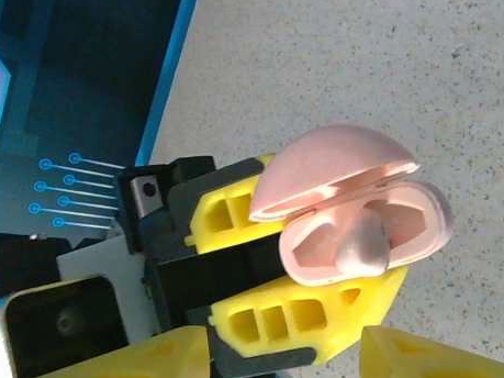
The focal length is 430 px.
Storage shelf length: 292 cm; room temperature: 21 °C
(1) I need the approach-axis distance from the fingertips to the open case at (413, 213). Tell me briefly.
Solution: 2.8 cm ahead.
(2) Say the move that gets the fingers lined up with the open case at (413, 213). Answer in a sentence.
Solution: Shift it 3.4 cm to the right and 1.7 cm up.
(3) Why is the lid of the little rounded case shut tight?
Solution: It isn't shut; the lid is open.
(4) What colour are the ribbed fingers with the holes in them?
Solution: Bright yellow
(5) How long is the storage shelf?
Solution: The storage shelf is 292 cm long.
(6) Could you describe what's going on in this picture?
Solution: A robotic gripper with ribbed fingers is next to a small, rounded case with its lid open, over a pale speckled surface. A dark panel with glowing-looking circuit-style lines fills the upper left corner. More gripper parts show along the bottom edge.
